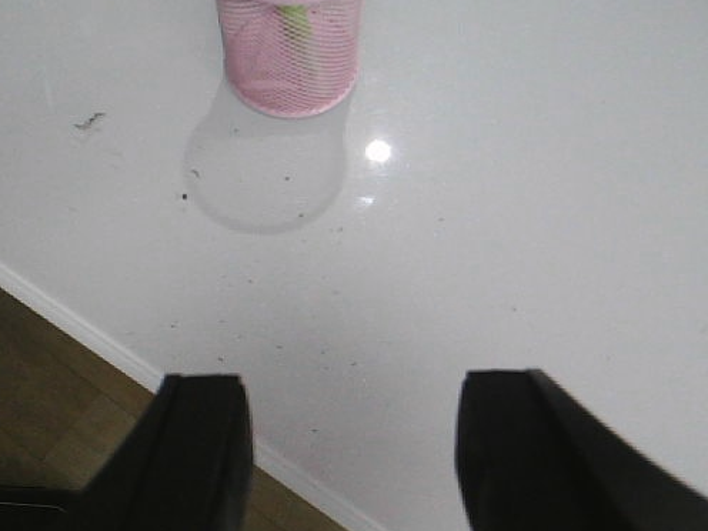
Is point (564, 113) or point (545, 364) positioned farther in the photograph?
point (564, 113)

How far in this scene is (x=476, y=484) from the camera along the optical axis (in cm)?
10.1

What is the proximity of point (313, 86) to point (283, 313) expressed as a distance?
0.129m

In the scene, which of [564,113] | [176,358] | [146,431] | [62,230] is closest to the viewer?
[146,431]

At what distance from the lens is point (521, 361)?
0.362 meters

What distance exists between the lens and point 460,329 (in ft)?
1.202

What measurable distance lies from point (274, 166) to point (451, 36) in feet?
0.481

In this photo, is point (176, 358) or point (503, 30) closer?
point (176, 358)

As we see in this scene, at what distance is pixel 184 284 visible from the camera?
365mm

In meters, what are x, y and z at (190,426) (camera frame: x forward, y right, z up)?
(0.097, -0.022, -0.022)

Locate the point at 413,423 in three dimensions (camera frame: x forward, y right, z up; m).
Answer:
(0.346, 0.029, -0.076)

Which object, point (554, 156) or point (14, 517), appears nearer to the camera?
point (554, 156)

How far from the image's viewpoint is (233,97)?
16.22 inches

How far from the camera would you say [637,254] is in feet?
1.280

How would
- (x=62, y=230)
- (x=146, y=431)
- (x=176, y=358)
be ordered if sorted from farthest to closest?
(x=62, y=230) > (x=176, y=358) > (x=146, y=431)

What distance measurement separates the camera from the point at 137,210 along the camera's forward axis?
379 millimetres

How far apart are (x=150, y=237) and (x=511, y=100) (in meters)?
0.228

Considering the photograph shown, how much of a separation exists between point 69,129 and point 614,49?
0.337 metres

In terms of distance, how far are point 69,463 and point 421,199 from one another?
0.831 m

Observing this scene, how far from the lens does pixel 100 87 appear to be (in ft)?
1.341

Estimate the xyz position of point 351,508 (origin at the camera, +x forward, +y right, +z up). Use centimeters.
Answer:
(32.9, -0.1, -11.1)

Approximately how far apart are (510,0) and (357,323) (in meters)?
0.246

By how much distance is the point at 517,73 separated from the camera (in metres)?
0.434
